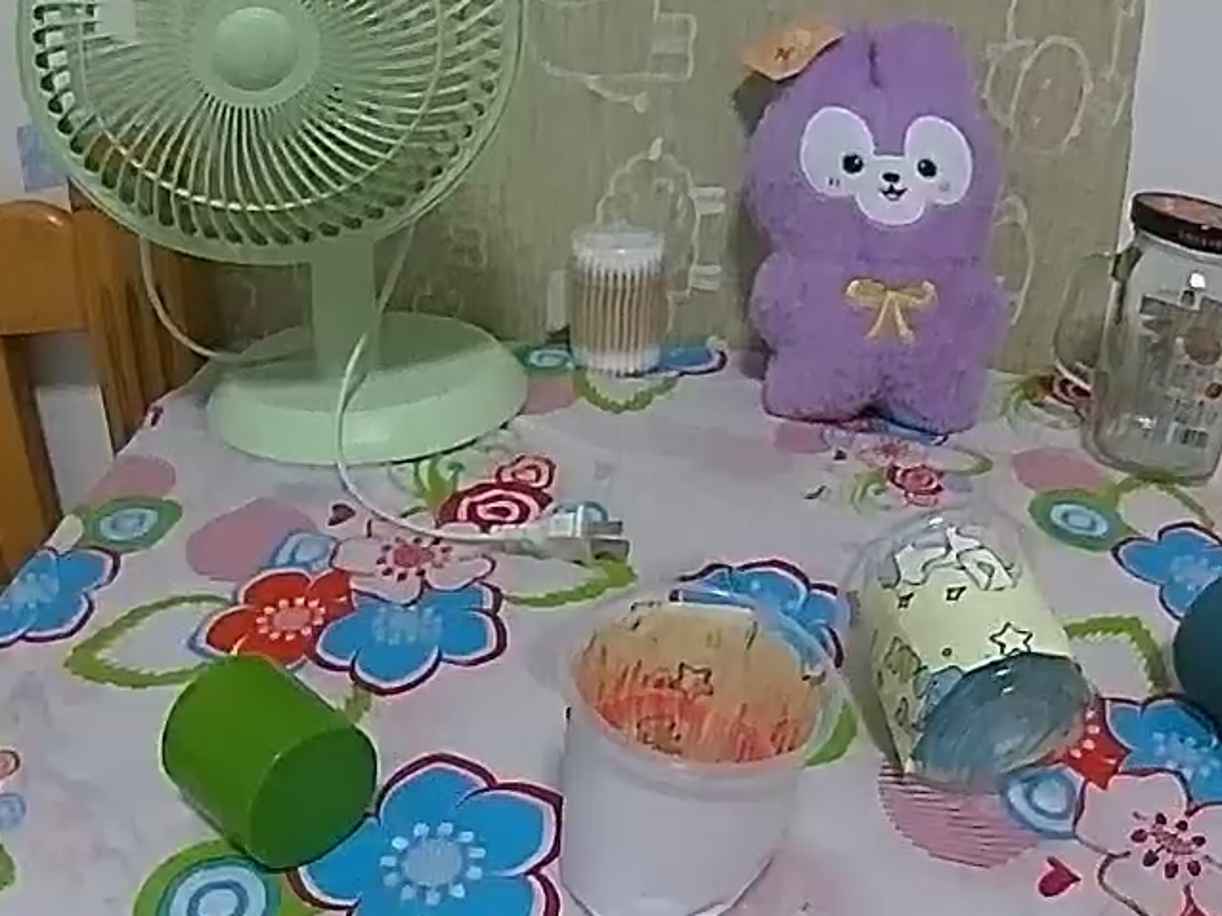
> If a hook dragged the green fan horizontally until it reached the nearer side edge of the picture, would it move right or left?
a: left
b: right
a
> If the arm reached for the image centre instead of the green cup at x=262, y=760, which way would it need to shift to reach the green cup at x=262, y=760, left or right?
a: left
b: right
a
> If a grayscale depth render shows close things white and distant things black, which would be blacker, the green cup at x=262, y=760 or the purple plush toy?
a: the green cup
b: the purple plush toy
b
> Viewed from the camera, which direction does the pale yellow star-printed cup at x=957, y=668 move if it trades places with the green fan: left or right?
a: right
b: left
b
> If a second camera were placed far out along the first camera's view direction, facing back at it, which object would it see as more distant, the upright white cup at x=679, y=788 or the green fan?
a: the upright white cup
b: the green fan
a
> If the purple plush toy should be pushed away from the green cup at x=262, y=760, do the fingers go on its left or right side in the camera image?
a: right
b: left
b
